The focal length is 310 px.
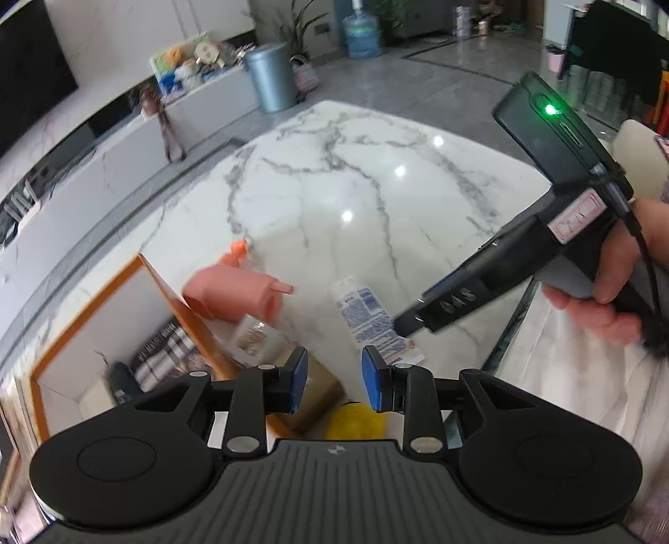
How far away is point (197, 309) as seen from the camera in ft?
1.074

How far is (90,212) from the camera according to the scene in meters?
1.320

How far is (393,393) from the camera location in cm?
10.4

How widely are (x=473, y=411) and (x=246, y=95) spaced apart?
2.164 metres

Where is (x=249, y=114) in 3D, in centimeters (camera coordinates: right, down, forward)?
(-59.4, -113.9, 180.7)

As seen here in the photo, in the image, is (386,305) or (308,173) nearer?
(386,305)

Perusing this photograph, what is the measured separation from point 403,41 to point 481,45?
942mm

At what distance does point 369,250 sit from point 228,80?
6.106 feet

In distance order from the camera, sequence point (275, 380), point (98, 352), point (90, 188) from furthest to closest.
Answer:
point (90, 188) → point (98, 352) → point (275, 380)

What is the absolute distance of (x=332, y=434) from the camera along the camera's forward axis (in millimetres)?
245

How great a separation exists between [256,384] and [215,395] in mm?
15

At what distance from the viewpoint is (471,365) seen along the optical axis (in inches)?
10.54

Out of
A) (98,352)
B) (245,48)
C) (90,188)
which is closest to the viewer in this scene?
(98,352)

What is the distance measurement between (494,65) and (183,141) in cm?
250.2

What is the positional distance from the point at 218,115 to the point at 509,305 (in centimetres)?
197.4

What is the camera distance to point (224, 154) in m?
1.517

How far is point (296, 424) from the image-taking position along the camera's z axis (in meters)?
0.241

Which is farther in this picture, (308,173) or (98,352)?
(308,173)

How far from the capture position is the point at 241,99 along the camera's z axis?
1.697 metres

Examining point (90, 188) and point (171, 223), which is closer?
point (171, 223)

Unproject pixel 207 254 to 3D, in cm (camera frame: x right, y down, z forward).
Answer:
(-18.1, -4.3, 40.3)

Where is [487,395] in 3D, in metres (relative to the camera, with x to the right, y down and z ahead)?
(0.043, 0.032, 0.078)

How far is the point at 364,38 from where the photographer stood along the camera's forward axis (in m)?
2.100
